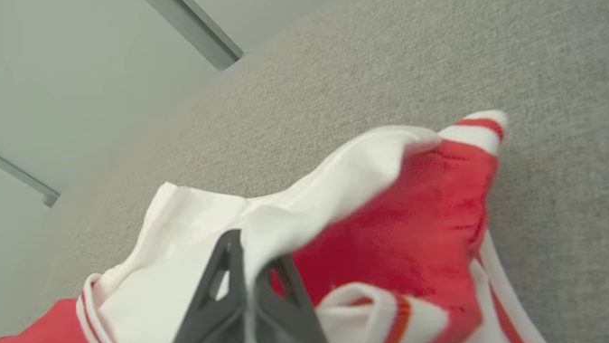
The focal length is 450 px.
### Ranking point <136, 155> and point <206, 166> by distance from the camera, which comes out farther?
Point <136, 155>

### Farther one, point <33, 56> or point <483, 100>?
Point <33, 56>

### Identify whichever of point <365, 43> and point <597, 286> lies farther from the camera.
Point <365, 43>

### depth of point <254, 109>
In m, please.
0.306 meters

